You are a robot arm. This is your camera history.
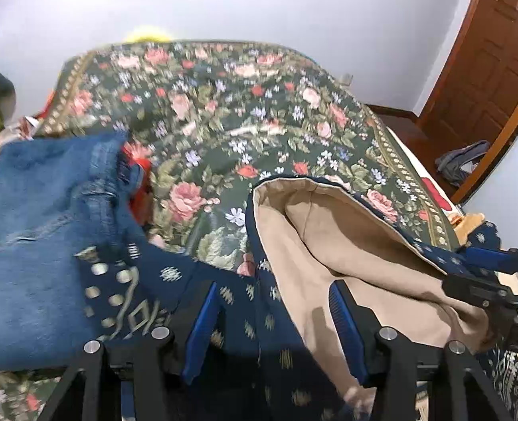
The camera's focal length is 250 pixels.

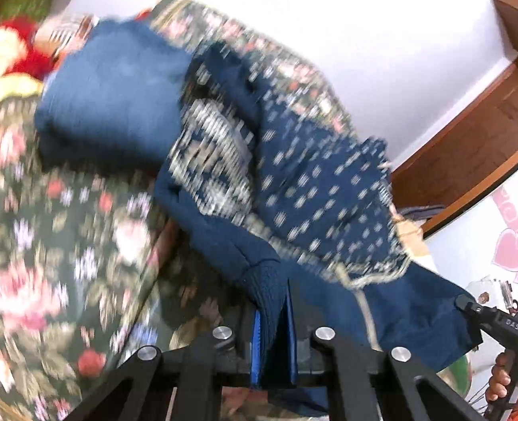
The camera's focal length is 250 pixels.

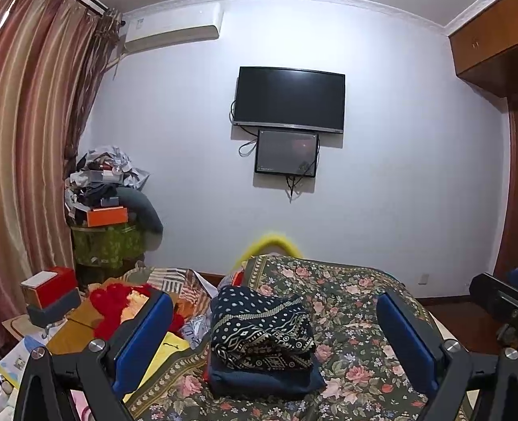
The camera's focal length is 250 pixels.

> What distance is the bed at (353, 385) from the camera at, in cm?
39.3 centimetres
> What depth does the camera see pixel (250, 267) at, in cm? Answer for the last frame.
85.9 centimetres
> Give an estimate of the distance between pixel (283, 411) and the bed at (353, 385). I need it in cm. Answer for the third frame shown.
16.0 centimetres
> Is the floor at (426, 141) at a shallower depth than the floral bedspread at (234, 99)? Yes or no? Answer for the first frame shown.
no
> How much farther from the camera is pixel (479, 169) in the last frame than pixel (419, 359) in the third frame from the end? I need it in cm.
138.3 centimetres
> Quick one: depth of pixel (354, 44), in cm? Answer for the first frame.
122.0 centimetres
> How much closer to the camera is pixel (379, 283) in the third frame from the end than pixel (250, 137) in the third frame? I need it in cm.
144.2 centimetres
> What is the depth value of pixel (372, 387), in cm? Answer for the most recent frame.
38.0 centimetres
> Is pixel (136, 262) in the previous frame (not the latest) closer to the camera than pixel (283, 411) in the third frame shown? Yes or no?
yes
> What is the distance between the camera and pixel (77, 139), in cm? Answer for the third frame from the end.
22.3 centimetres
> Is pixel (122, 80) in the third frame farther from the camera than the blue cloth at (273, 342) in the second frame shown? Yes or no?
yes
